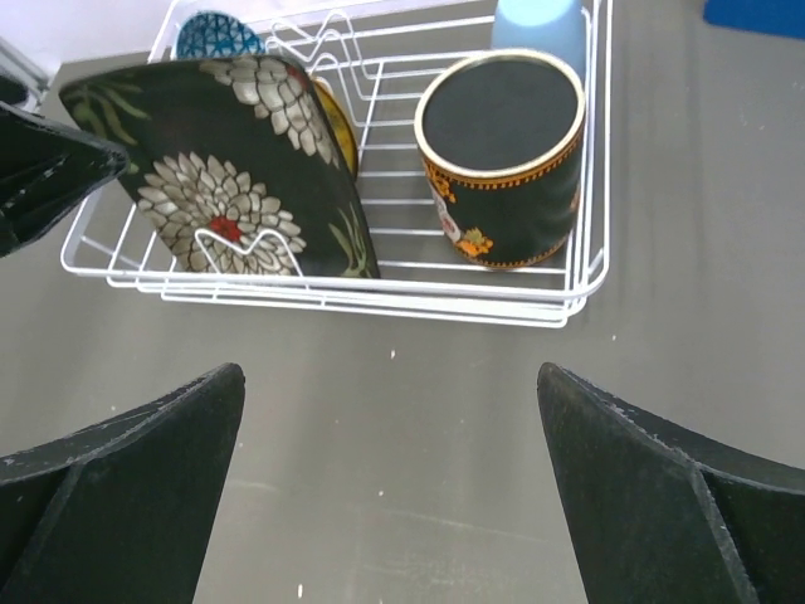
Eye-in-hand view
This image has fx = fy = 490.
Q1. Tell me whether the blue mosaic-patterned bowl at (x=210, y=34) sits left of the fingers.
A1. Yes

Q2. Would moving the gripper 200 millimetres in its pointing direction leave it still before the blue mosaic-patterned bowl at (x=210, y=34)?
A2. Yes

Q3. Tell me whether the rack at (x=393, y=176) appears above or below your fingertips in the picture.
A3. Above

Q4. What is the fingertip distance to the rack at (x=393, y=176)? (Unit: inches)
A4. 13.5 inches

